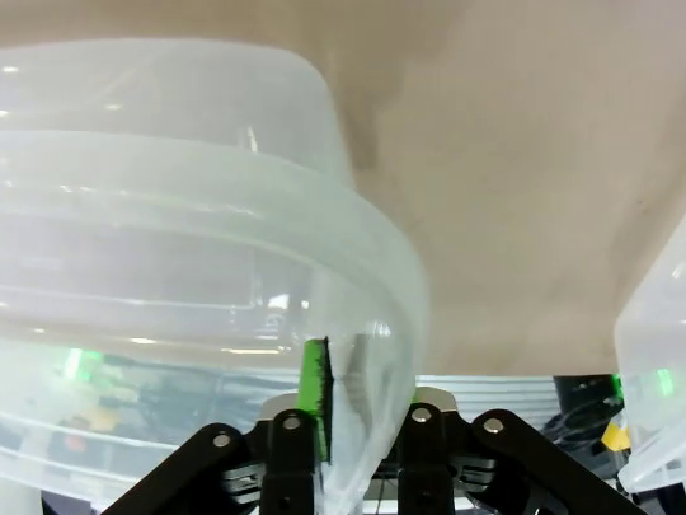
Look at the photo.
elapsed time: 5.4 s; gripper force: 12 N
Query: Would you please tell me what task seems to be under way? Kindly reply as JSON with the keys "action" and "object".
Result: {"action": "gripping or handling by the rim", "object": "clear plastic container"}
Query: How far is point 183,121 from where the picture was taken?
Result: 0.149 m
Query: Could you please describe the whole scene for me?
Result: A black gripper with a green pad is at the rim of a large, clear plastic container, above a plain tan surface. Part of another translucent container is visible at the right edge. Beyond the surface there are some dark cables, a yellow object and bright green glows.
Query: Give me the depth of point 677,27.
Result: 0.114 m
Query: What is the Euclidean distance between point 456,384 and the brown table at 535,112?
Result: 0.201 m
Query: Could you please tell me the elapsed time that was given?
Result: 5.4 s
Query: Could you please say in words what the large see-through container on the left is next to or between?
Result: Its rim is between the fingers of the black gripper.
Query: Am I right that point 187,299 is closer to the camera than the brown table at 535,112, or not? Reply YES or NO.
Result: NO
